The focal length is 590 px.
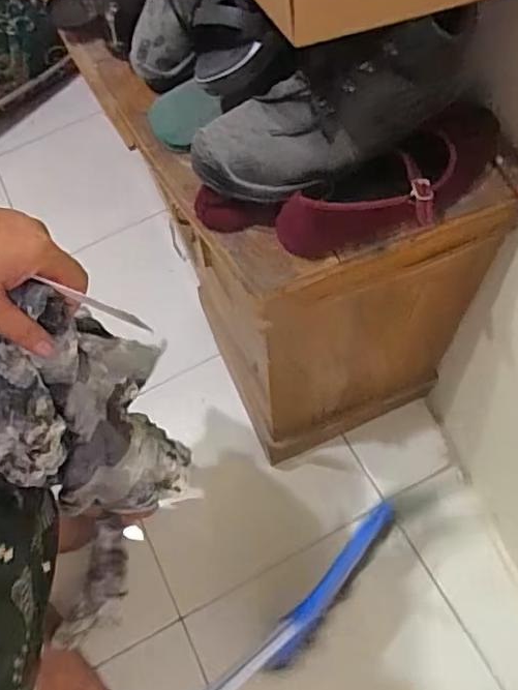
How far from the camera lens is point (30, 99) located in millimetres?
1354

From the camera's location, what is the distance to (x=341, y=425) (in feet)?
3.39

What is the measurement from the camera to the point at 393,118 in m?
0.53

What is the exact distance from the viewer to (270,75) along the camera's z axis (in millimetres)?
535

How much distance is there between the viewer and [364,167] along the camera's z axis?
22.12 inches

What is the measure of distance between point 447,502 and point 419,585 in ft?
0.47

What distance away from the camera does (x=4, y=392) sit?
0.44 m

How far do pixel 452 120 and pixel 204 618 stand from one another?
84.7 cm

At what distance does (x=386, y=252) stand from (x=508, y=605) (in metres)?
0.62

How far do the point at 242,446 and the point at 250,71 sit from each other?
0.70m

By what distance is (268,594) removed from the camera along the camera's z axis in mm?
1015

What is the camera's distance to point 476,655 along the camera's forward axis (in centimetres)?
94.7

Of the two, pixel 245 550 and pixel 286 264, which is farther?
pixel 245 550

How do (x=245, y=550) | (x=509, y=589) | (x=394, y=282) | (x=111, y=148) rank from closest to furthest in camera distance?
(x=394, y=282) < (x=509, y=589) < (x=245, y=550) < (x=111, y=148)

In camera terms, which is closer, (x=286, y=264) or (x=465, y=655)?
(x=286, y=264)

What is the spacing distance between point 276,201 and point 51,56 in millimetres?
1018

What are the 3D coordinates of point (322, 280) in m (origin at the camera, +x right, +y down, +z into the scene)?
(0.060, -0.068, 0.590)

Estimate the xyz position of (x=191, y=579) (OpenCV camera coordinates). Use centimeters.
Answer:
(-12.0, 39.3, 104.1)

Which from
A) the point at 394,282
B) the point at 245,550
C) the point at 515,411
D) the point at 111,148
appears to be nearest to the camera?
the point at 394,282

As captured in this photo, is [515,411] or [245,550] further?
[245,550]

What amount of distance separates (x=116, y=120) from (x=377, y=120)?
0.31 m

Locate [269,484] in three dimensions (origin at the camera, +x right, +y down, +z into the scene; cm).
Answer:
(1.3, 23.8, 107.3)

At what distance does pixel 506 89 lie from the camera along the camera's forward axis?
61.7cm
